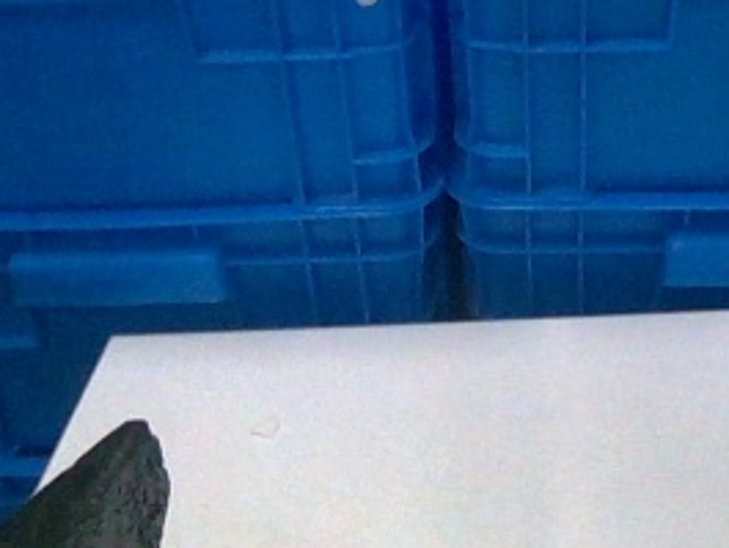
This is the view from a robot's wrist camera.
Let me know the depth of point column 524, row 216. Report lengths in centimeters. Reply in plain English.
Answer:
Point column 524, row 216 appears at a camera distance of 53.6cm.
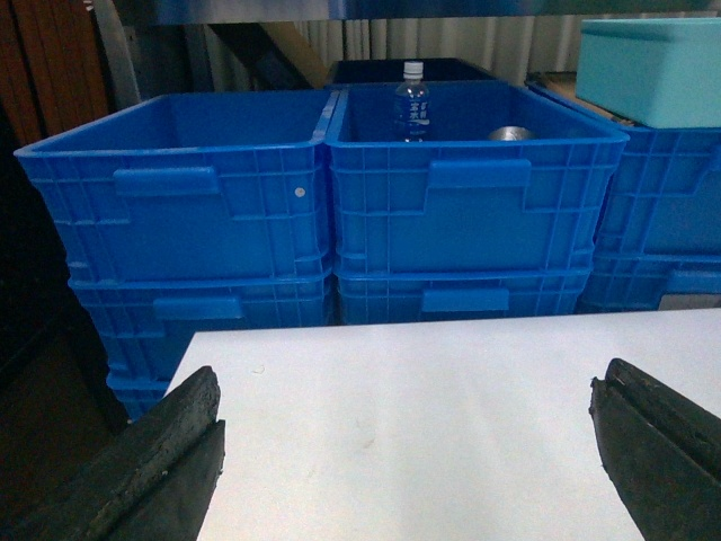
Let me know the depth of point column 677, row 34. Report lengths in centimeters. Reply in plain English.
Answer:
Point column 677, row 34 appears at a camera distance of 44.3cm.
